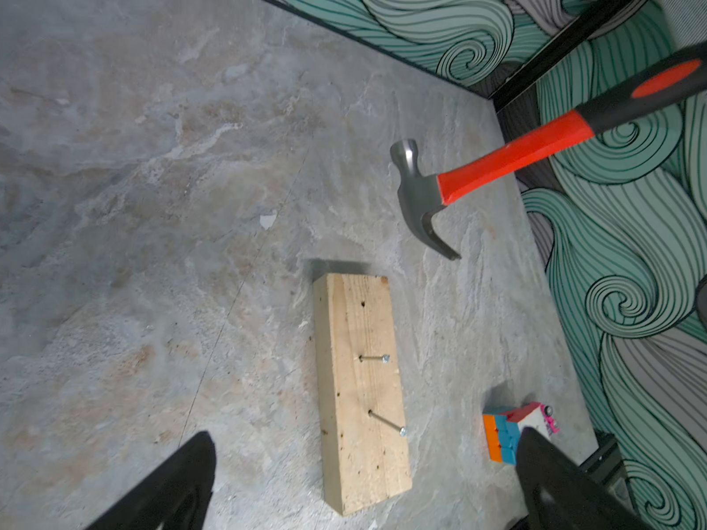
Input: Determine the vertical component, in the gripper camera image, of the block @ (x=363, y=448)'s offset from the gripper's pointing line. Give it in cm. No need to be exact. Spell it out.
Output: Down seventeen centimetres.
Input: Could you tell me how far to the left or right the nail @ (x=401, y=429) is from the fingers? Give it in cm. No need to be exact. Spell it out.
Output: Right three centimetres.
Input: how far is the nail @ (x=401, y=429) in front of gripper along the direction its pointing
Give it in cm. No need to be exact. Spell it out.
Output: Ten centimetres.
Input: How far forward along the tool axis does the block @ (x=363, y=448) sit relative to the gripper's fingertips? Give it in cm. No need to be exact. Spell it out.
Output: Eleven centimetres.
